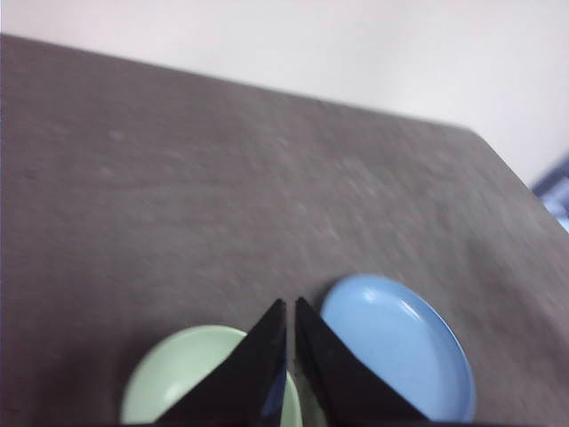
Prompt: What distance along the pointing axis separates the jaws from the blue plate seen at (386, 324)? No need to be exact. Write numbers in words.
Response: Three hundred eighteen millimetres.

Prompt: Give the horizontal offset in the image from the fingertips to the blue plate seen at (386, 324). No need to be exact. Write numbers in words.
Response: Right one hundred seventeen millimetres.

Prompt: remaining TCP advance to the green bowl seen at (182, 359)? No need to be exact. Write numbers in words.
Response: One hundred seventy-four millimetres.

